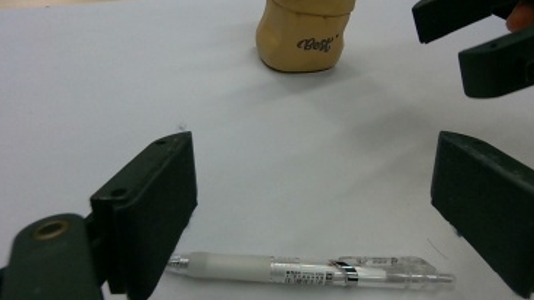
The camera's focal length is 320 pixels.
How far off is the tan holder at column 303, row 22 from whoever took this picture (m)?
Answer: Roughly 0.261 metres from the viewpoint.
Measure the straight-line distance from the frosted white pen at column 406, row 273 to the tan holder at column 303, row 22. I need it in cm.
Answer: That's roughly 19.6 centimetres.
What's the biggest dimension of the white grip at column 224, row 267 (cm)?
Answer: 3.9 centimetres, roughly.
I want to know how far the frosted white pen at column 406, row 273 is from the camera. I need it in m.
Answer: Depth: 0.160 metres.
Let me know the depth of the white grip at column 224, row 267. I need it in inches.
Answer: About 5.9 inches from the camera.
